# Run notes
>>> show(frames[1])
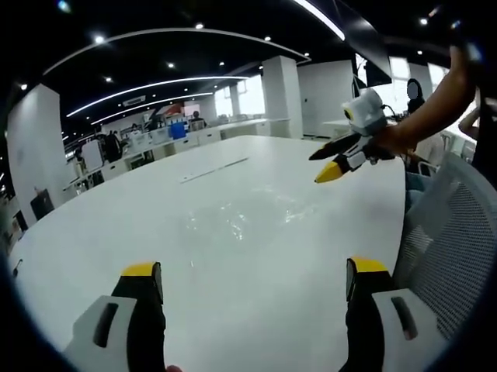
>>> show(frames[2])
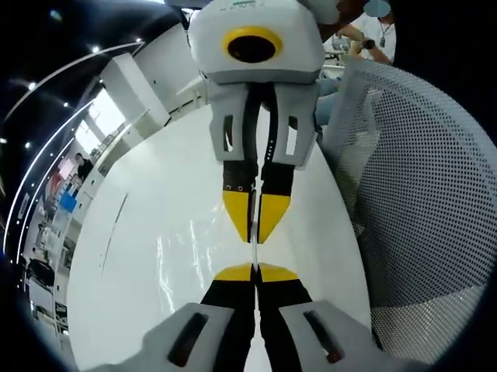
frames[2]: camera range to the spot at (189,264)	0.21m
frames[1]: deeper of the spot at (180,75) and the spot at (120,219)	the spot at (180,75)
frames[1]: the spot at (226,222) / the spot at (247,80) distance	5.90m
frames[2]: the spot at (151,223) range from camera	0.30m
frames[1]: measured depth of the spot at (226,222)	0.30m
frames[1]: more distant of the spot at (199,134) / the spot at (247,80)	the spot at (247,80)
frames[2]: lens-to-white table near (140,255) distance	0.25m
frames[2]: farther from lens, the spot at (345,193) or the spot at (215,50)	the spot at (345,193)
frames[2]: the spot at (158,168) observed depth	0.45m
